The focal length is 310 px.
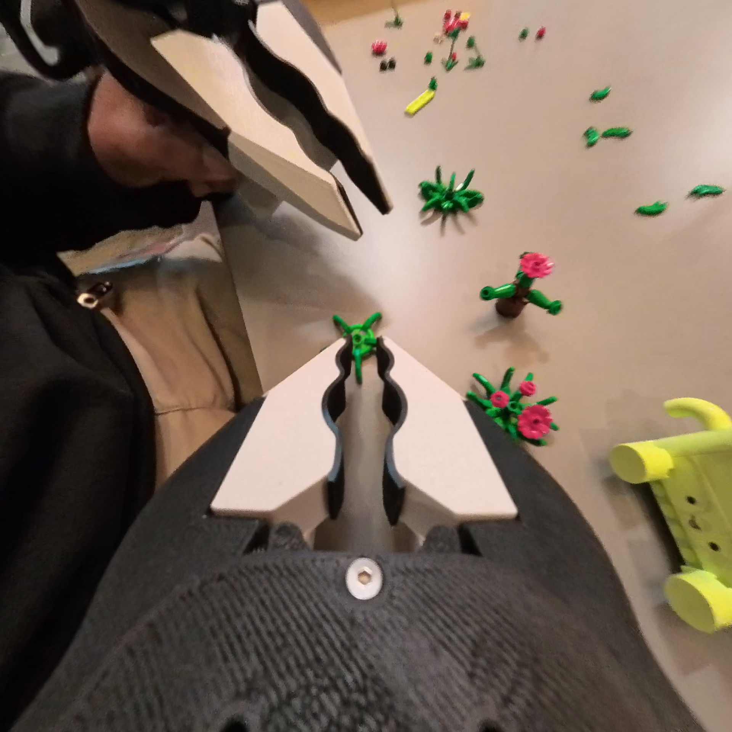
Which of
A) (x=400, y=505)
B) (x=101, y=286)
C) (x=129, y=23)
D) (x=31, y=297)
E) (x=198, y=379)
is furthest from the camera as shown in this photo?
(x=101, y=286)

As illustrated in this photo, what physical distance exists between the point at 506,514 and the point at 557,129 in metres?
0.30

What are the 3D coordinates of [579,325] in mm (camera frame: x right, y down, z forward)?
(121, -23, 175)

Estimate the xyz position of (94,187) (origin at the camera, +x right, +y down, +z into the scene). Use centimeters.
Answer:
(-16.3, -10.7, 18.4)

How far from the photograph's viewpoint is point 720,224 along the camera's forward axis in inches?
7.67

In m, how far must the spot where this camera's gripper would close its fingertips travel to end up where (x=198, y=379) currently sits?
0.14

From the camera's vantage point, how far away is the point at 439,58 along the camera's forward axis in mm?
287

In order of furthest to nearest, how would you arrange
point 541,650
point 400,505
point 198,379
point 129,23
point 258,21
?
point 198,379 > point 258,21 > point 129,23 > point 400,505 > point 541,650

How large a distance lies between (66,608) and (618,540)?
0.23 meters

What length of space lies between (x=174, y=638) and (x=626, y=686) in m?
0.06

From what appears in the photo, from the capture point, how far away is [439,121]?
25.2 cm

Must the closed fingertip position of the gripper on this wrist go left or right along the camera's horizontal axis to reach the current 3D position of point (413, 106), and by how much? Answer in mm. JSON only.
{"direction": "right", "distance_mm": 39}

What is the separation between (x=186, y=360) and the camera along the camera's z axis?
0.23 meters

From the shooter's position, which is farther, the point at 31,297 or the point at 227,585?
the point at 31,297

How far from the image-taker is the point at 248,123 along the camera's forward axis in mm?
124

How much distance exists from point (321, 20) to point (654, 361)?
1.474ft

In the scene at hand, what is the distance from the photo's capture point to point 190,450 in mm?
193

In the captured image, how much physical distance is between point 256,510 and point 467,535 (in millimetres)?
43

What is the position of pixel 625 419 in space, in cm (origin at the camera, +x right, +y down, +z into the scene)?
(13.0, 2.7, 15.3)

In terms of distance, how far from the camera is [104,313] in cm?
22.7

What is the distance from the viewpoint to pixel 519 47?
0.28 meters

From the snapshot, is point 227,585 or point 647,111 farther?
point 647,111

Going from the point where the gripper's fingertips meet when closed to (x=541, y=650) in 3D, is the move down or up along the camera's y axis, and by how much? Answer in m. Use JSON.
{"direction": "down", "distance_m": 0.054}

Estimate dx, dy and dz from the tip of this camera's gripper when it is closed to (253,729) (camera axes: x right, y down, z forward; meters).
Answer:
(-0.013, 0.058, -0.116)

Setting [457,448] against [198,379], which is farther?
[198,379]

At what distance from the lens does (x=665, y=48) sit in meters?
0.27
